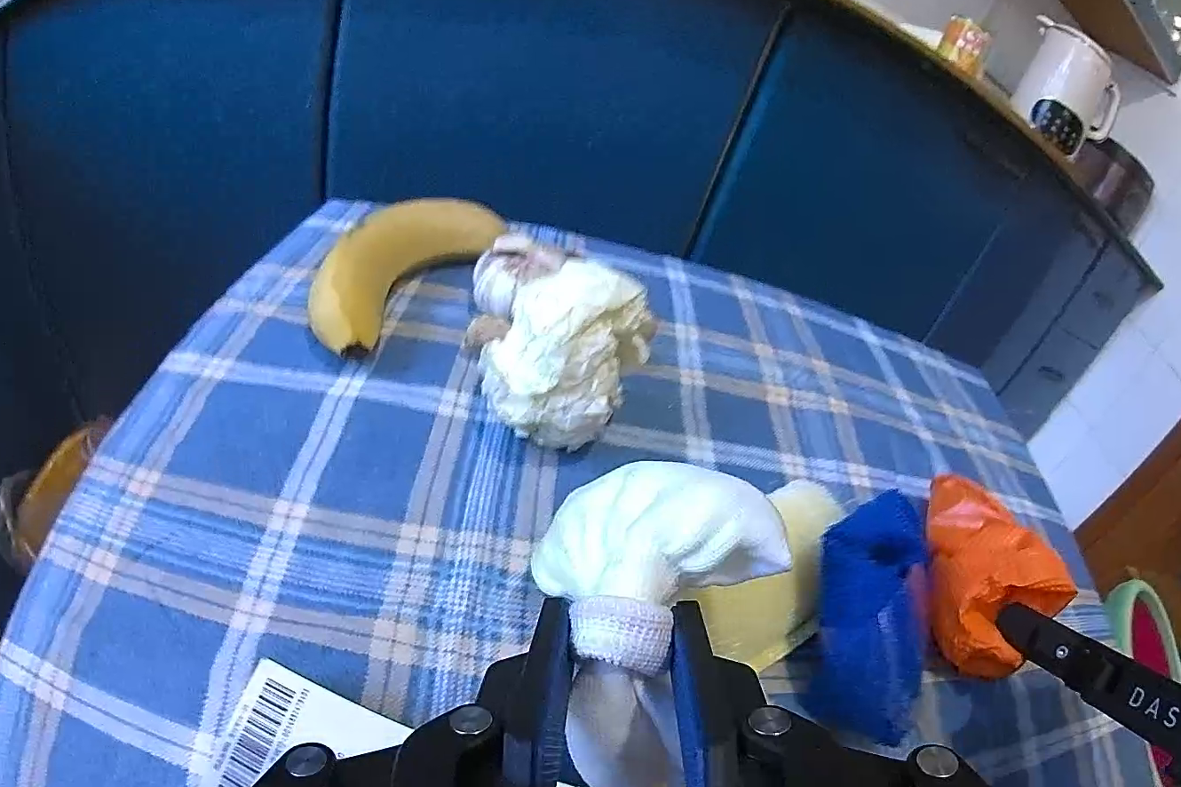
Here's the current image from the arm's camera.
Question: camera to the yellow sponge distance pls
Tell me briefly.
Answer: About 16.9cm from the camera.

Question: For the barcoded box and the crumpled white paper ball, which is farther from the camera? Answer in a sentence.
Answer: My answer is the crumpled white paper ball.

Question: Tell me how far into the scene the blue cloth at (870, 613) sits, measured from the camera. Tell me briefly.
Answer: 15.1cm from the camera.

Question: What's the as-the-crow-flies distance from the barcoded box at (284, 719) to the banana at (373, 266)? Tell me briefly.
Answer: ~20.0cm

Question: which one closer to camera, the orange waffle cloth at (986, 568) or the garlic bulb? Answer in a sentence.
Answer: The orange waffle cloth is nearer.

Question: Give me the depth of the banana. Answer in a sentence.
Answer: I'd say 22.4cm.

